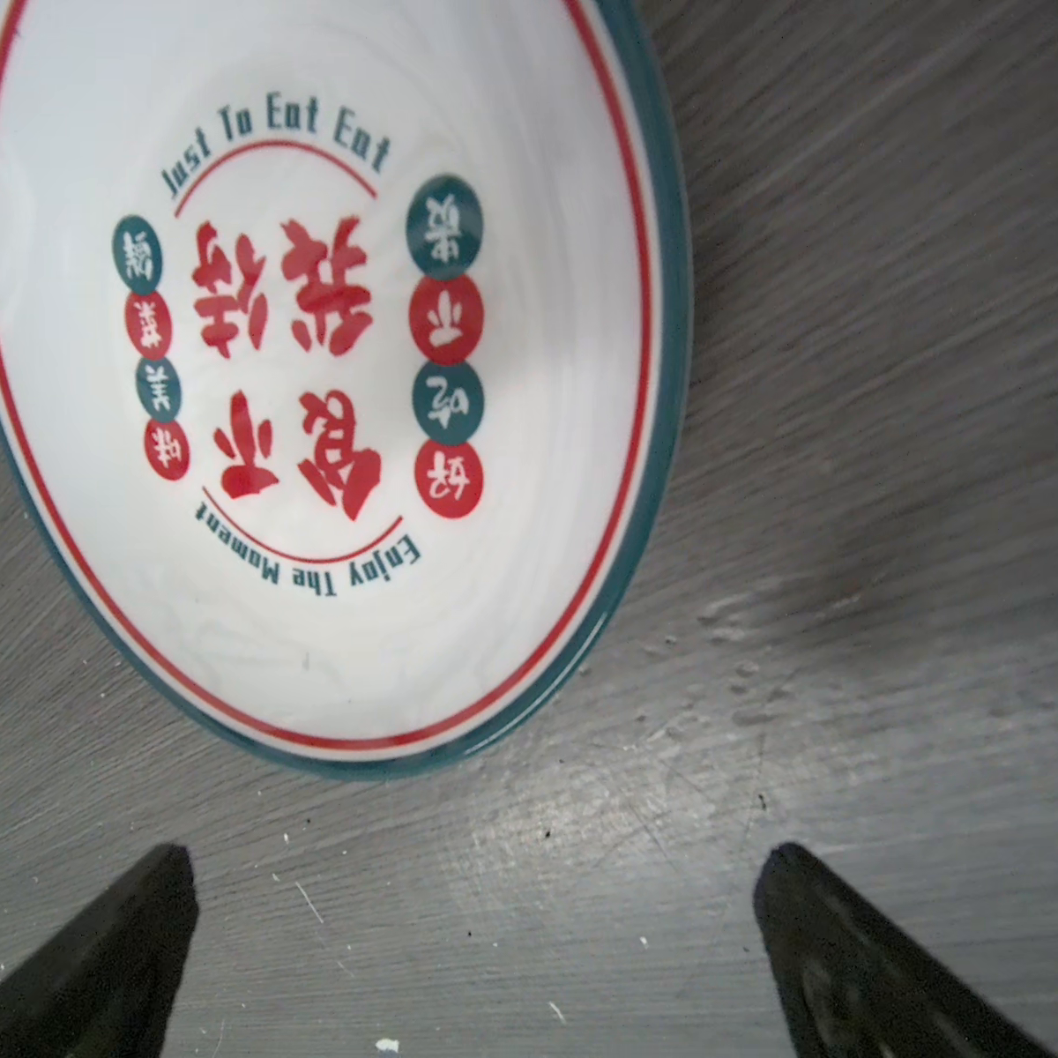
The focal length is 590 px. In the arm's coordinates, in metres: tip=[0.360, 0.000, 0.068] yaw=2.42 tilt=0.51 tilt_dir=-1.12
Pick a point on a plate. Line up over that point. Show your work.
Plate: pixel (327, 236)
Going straight down, the gripper lands at: (601, 698)
Offset right in the image ~ -0.065 m
Offset up in the image ~ 0.099 m
Image right, in the arm's axes = (cos(yaw), sin(yaw)) = (cos(2.42), sin(2.42)) = (-0.751, 0.661)
Image up, in the arm's axes = (-sin(yaw), cos(yaw)) = (-0.661, -0.751)
Move = offset right * image right + offset up * image up = -0.065 * (-0.751, 0.661) + 0.099 * (-0.661, -0.751) = (-0.017, -0.117) m
New position = tip + move = (0.360, 0.000) + (-0.017, -0.117) = (0.343, -0.117) m
Distance to move = sqrt((-0.017)**2 + (-0.117)**2) = 0.118 m
Lined up already (within 0.02 m)? 0.118 >= 0.02, so no
